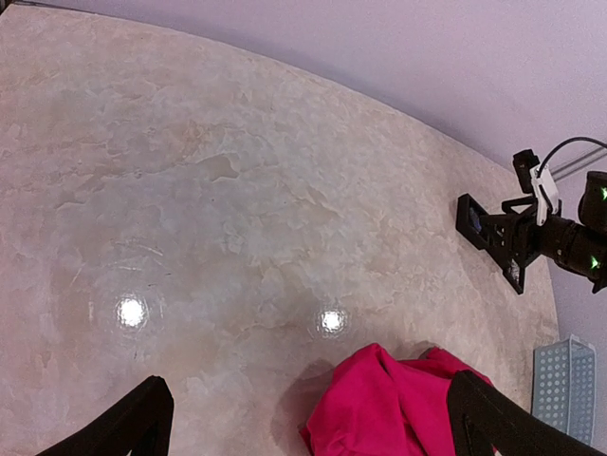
Judge whether the spot at pixel (x=71, y=298) lies more than 0.5m away from the camera. Return a boolean.
Answer:
false
Length of the straight line joining the spot at pixel (x=263, y=280) and the spot at pixel (x=109, y=308) in meters? Answer in a sentence.
Answer:
The distance is about 0.139m.
Assess if the spot at pixel (x=217, y=145) is at a larger distance from the camera than the spot at pixel (x=309, y=52). Return a boolean.
Answer:
false
